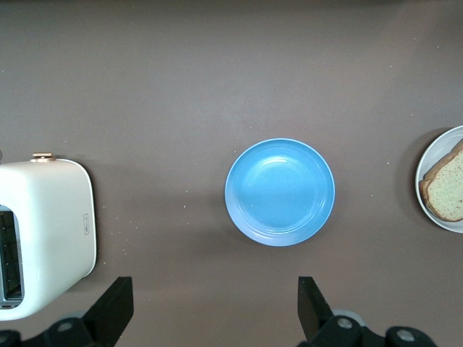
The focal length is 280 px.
[request] What is the remaining forward travel for the fingers to reach the cream toaster located at (43, 231) in centimetres?
[reply] roughly 22.8 cm
[request] Side of the cream toaster located at (43, 231) with respect to the end effector: left or right?
[reply] left
